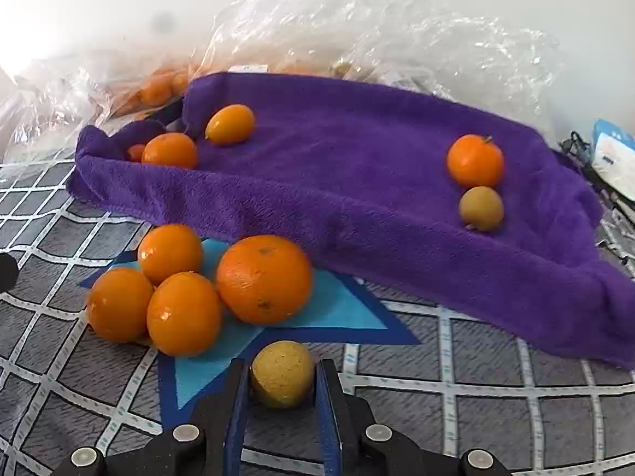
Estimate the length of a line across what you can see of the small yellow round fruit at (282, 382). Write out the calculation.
Physical size ≈ 2.4 cm
Endpoints: (282, 340), (282, 409)
Size in the image = 409 - 340 = 69 px
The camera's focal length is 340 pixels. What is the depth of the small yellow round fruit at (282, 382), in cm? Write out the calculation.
Depth = focal length · physical size / size in the image = 340 · 2.4 / 69 = 11.8 cm
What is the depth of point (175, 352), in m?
0.128
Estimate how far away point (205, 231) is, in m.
0.180
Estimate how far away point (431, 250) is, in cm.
13.5
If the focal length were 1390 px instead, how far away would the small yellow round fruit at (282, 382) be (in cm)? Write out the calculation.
Depth = focal length · physical size / size in the image = 1390 · 2.4 / 69 = 48.3 cm
